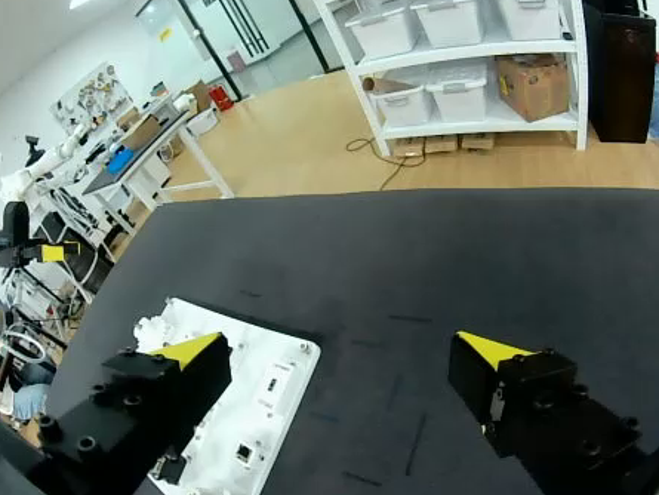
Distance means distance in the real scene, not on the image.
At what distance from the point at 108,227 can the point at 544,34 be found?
363.8 centimetres

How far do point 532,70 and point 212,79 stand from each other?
3562mm

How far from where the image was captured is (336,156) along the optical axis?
1.824 metres

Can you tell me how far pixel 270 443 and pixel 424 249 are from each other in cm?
25.9

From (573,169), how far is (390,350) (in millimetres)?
1343

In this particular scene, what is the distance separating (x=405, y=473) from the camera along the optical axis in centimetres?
20.0

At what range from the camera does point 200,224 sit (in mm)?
599

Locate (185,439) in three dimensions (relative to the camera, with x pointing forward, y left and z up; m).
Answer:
(0.074, 0.044, -0.058)

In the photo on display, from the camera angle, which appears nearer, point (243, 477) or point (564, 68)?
point (243, 477)

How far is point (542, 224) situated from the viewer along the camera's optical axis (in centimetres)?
27.3

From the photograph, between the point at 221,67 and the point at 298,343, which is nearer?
the point at 298,343

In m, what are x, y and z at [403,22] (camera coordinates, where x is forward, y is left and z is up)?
(1.068, -0.302, 0.963)

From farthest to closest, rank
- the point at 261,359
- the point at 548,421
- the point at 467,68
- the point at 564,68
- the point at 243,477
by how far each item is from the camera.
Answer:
the point at 467,68 → the point at 564,68 → the point at 261,359 → the point at 243,477 → the point at 548,421

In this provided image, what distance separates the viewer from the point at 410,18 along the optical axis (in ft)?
3.628

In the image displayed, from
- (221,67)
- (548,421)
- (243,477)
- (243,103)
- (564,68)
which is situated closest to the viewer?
(548,421)

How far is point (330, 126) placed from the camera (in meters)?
2.104

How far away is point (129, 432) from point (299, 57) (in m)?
3.501

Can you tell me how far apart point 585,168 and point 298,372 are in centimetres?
144.0

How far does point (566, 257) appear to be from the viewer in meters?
0.239

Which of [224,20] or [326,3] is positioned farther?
[224,20]

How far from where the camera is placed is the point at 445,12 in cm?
94.5

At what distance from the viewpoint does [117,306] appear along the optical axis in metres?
0.562

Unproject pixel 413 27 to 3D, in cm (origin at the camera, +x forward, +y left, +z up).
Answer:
(113.8, -36.9, 100.5)
